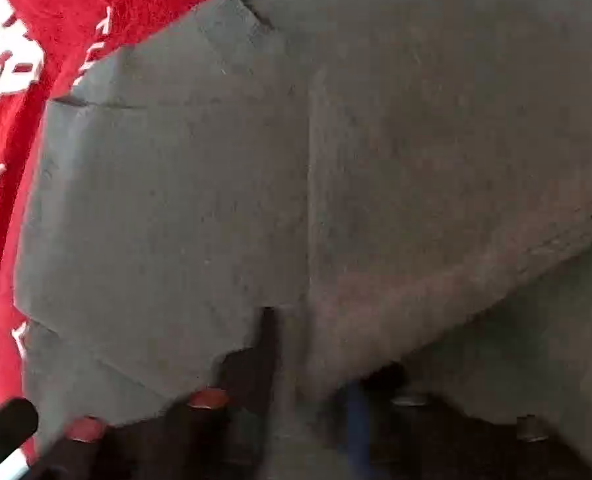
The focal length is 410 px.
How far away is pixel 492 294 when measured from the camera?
104mm

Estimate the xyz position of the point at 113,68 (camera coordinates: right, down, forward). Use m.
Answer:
(-0.111, -0.101, 0.213)

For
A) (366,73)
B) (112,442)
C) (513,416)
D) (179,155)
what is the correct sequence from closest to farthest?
(112,442)
(513,416)
(366,73)
(179,155)

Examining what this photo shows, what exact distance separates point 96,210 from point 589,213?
210 millimetres

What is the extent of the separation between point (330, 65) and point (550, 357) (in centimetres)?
12.5

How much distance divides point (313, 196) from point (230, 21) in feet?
0.34

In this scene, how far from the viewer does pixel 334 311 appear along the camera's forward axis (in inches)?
4.80

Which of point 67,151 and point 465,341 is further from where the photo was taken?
point 67,151

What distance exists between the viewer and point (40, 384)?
0.640ft

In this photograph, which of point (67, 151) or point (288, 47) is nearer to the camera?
point (288, 47)

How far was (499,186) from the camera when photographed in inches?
4.23

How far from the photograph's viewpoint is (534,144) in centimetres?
10.4

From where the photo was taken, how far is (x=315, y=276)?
0.13m

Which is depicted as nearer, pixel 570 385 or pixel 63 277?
pixel 570 385

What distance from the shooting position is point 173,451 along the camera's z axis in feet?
0.21

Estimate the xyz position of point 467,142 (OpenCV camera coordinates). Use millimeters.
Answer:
(52, -29, 114)

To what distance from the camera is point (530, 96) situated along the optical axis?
107 millimetres

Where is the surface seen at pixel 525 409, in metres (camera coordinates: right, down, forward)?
(0.064, 0.049, 0.095)

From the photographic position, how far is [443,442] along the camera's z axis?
0.07m

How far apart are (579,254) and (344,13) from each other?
0.13m

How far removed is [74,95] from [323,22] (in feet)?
0.59

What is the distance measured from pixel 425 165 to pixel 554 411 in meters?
0.08

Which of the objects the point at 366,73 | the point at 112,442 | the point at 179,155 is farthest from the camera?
the point at 179,155
